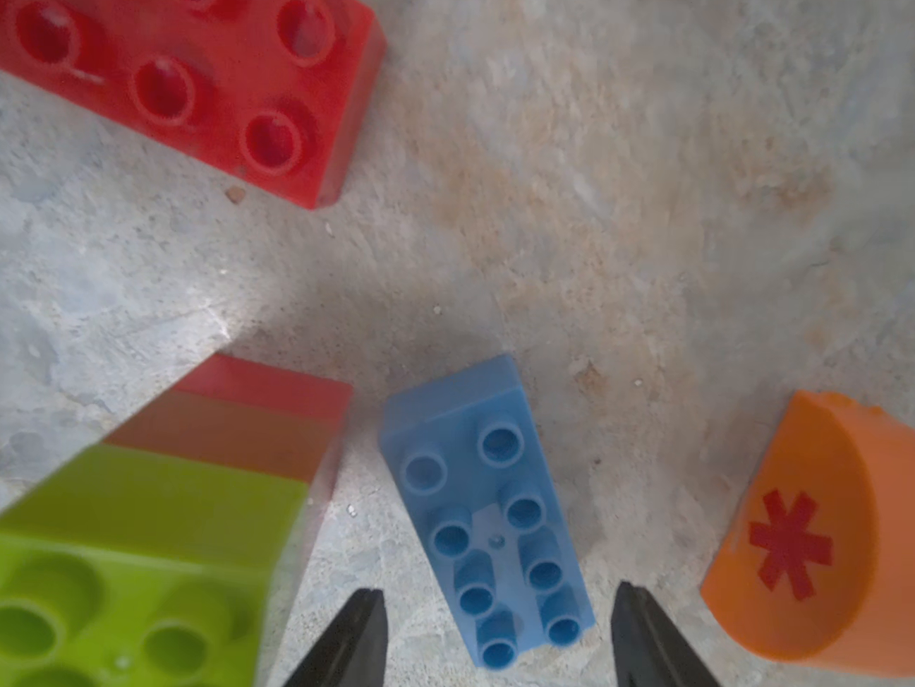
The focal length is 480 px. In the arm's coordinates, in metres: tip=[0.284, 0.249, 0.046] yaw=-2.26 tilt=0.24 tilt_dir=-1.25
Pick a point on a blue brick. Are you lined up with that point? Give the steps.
Blue brick: at (485, 511)
Spot straight below the gripper: (494, 572)
Gap right in the image ≈ -0.002 m
Gap up in the image ≈ 0.012 m
Image right, in the arm's axes = (cos(yaw), sin(yaw)) = (cos(-2.26), sin(-2.26)) = (-0.636, -0.772)
Image up, in the arm's axes = (-sin(yaw), cos(yaw)) = (0.772, -0.636)
Move = gap right * image right + gap up * image up = -0.002 * (-0.636, -0.772) + 0.012 * (0.772, -0.636) = (0.011, -0.006) m
New position = tip + move = (0.284, 0.249) + (0.011, -0.006) = (0.295, 0.243) m
Distance to move = sqrt(0.011^2 + (-0.006)^2) = 0.013 m
Lined up (within 0.02 m)? 0.013 < 0.02, so yes
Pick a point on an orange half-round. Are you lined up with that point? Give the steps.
Orange half-round: at (868, 548)
Spot straight below the gripper: (494, 572)
Gap right in the image ≈ 0.079 m
Gap up in the image ≈ 0.007 m
Image right, in the arm's axes = (cos(yaw), sin(yaw)) = (cos(-2.26), sin(-2.26)) = (-0.636, -0.772)
Image up, in the arm's axes = (-sin(yaw), cos(yaw)) = (0.772, -0.636)
Move = gap right * image right + gap up * image up = 0.079 * (-0.636, -0.772) + 0.007 * (0.772, -0.636) = (-0.045, -0.065) m
New position = tip + move = (0.284, 0.249) + (-0.045, -0.065) = (0.239, 0.184) m
Distance to move = sqrt((-0.045)^2 + (-0.065)^2) = 0.079 m
Lined up (within 0.02 m)? 0.079 >= 0.02, so no
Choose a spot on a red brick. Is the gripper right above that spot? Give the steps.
Red brick: at (134, 27)
Spot straight below the gripper: (494, 572)
Gap right in the image ≈ -0.058 m
Gap up in the image ≈ 0.097 m
Image right, in the arm's axes = (cos(yaw), sin(yaw)) = (cos(-2.26), sin(-2.26)) = (-0.636, -0.772)
Image up, in the arm's axes = (-sin(yaw), cos(yaw)) = (0.772, -0.636)
Move = gap right * image right + gap up * image up = -0.058 * (-0.636, -0.772) + 0.097 * (0.772, -0.636) = (0.112, -0.017) m
New position = tip + move = (0.284, 0.249) + (0.112, -0.017) = (0.396, 0.232) m
Distance to move = sqrt(0.112^2 + (-0.017)^2) = 0.113 m
Lined up (within 0.02 m)? 0.113 >= 0.02, so no
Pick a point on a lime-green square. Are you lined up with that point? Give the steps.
Lime-green square: at (134, 585)
Spot straight below the gripper: (494, 572)
Gap right in the image ≈ -0.049 m
Gap up in the image ≈ 0.031 m (measured in the arm's xy plane; from this camera angle, the point appears below the landing spot)
Image right, in the arm's axes = (cos(yaw), sin(yaw)) = (cos(-2.26), sin(-2.26)) = (-0.636, -0.772)
Image up, in the arm's axes = (-sin(yaw), cos(yaw)) = (0.772, -0.636)
Move = gap right * image right + gap up * image up = -0.049 * (-0.636, -0.772) + 0.031 * (0.772, -0.636) = (0.055, 0.018) m
New position = tip + move = (0.284, 0.249) + (0.055, 0.018) = (0.339, 0.267) m
Distance to move = sqrt(0.055^2 + 0.018^2) = 0.058 m
Lined up (within 0.02 m)? 0.058 >= 0.02, so no
